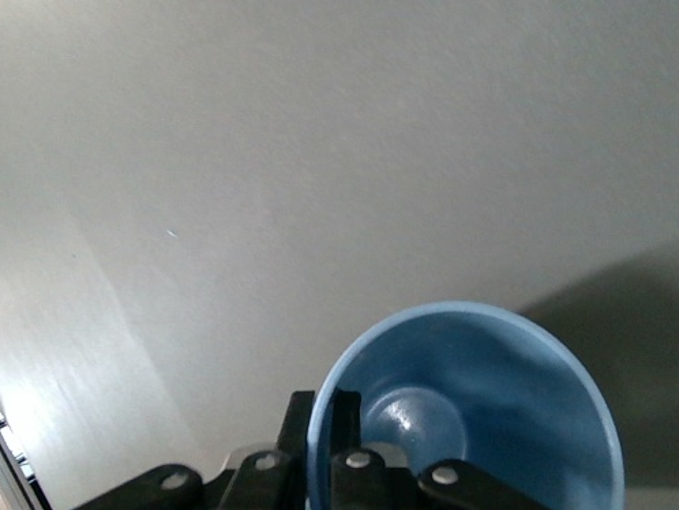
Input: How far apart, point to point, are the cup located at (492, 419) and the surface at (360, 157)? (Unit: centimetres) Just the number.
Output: 11.7
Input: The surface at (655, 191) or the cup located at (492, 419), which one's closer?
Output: surface at (655, 191)
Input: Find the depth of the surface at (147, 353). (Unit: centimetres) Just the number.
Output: 45.3
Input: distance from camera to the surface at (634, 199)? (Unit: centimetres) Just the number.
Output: 15.9
